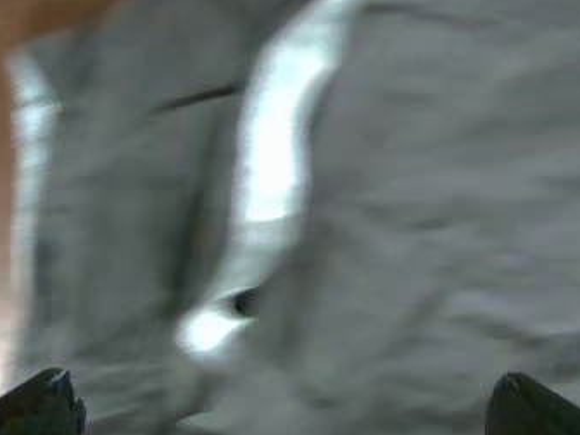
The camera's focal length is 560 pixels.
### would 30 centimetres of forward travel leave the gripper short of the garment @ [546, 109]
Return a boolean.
false

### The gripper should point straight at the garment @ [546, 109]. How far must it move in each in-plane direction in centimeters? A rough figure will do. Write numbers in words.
right: eleven centimetres, up: zero centimetres

